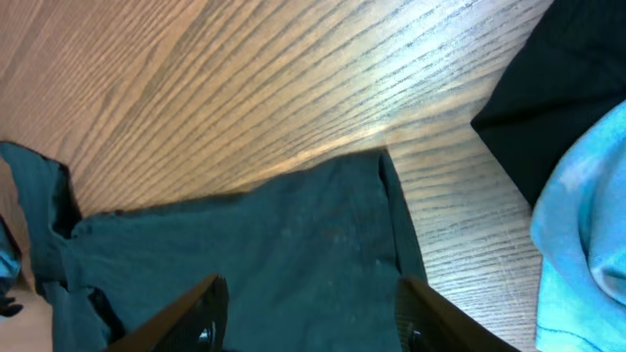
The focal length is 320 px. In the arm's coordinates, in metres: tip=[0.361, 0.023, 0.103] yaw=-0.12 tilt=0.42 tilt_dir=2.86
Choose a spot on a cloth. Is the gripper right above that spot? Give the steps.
Cloth: at (579, 215)
Where the gripper would land: (386, 174)
Gap right in the image ~ 0.091 m
Gap up in the image ~ -0.002 m
Image right, in the arm's axes = (cos(yaw), sin(yaw)) = (cos(-0.12), sin(-0.12)) = (0.993, -0.120)
Image up, in the arm's axes = (-sin(yaw), cos(yaw)) = (0.120, 0.993)
Move = gap right * image right + gap up * image up = 0.091 * (0.993, -0.120) + (-0.002) * (0.120, 0.993) = (0.090, -0.013) m
Goal = tip + move = (0.361, 0.023) + (0.090, -0.013) = (0.451, 0.010) m
Length of the move = sqrt(0.090**2 + (-0.013)**2) = 0.091 m
Lined up (within 0.02 m)? 0.091 >= 0.02, so no
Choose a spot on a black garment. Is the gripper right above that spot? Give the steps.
Black garment: at (561, 86)
Where the gripper would land: (386, 174)
Gap right in the image ~ 0.073 m
Gap up in the image ~ 0.054 m
Image right, in the arm's axes = (cos(yaw), sin(yaw)) = (cos(-0.12), sin(-0.12)) = (0.993, -0.120)
Image up, in the arm's axes = (-sin(yaw), cos(yaw)) = (0.120, 0.993)
Move = gap right * image right + gap up * image up = 0.073 * (0.993, -0.120) + 0.054 * (0.120, 0.993) = (0.079, 0.045) m
Goal = tip + move = (0.361, 0.023) + (0.079, 0.045) = (0.440, 0.068) m
Length of the move = sqrt(0.079**2 + 0.045**2) = 0.091 m
Lined up (within 0.02 m)? 0.091 >= 0.02, so no
